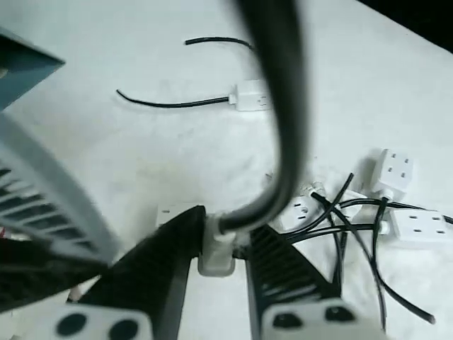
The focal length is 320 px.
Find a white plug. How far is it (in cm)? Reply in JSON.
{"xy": [415, 228], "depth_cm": 27.4}
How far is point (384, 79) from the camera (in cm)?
39.1
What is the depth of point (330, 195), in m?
0.300
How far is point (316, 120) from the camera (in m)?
0.354
